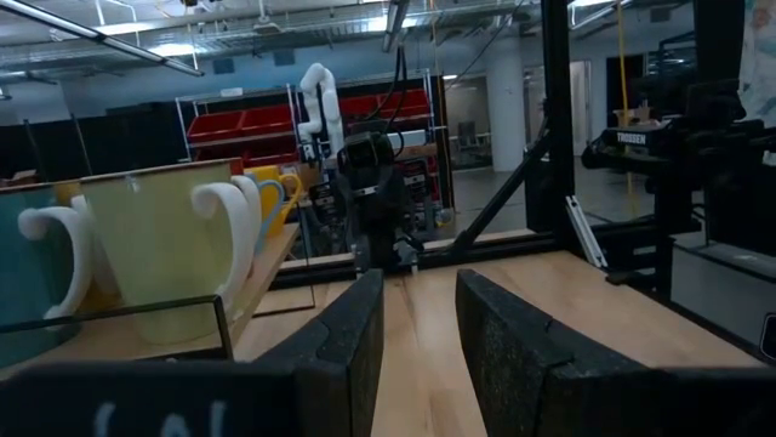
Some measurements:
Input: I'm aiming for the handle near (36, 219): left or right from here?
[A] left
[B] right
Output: [A]
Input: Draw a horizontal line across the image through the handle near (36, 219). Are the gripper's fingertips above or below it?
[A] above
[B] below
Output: [B]
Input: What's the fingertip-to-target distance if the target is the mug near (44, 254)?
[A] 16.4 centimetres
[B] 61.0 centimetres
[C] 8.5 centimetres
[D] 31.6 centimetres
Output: [D]
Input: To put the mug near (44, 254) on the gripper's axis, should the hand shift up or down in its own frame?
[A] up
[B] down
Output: [B]
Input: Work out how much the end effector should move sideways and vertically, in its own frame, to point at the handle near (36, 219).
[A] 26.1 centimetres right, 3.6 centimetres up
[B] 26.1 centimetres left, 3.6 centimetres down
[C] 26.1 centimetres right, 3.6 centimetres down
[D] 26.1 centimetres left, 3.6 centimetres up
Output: [B]
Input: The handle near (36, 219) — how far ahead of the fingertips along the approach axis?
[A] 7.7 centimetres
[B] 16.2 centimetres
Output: [B]
